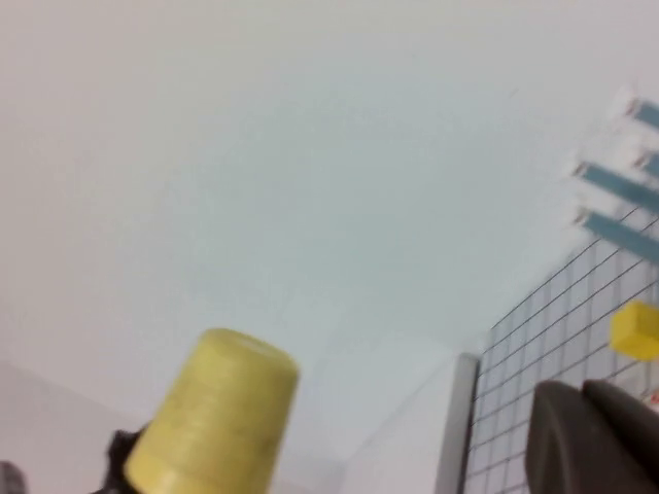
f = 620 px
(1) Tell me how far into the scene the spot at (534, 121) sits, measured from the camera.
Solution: The spot at (534, 121) lies at roughly 0.546 meters from the camera.
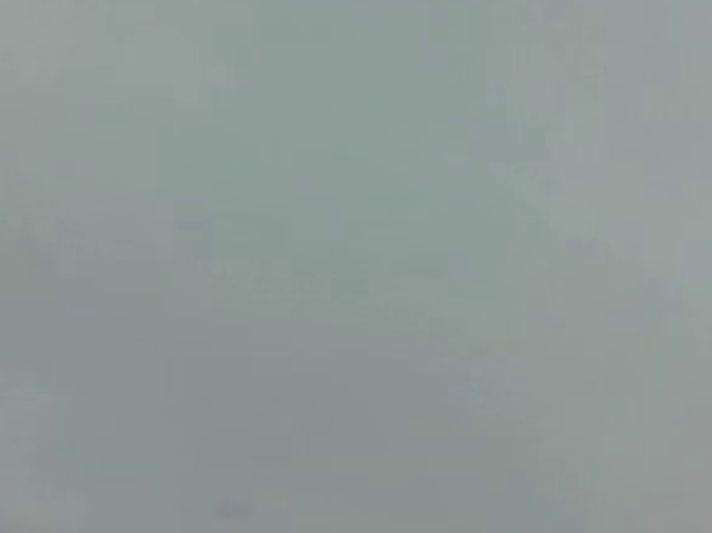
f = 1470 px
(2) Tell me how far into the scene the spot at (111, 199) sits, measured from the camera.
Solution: The spot at (111, 199) lies at roughly 0.379 meters from the camera.
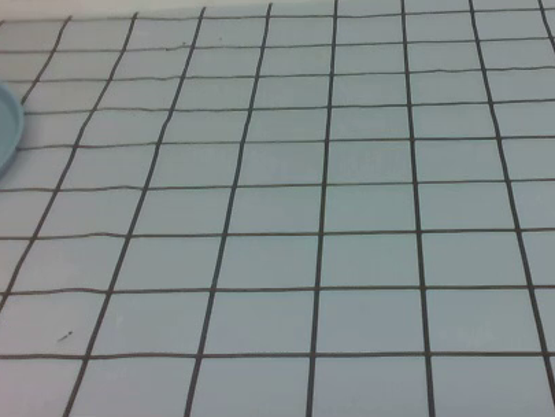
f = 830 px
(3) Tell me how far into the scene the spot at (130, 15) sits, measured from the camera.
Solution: The spot at (130, 15) lies at roughly 0.510 meters from the camera.
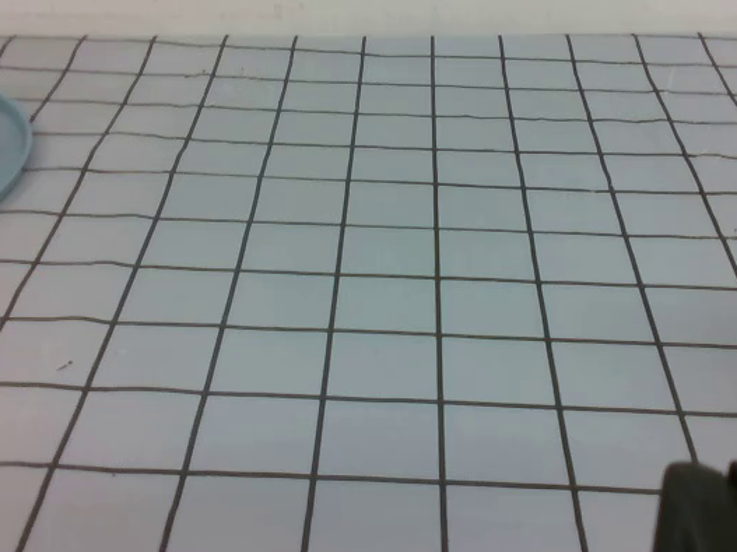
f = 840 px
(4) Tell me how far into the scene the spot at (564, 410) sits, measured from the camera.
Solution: The spot at (564, 410) lies at roughly 0.300 meters from the camera.
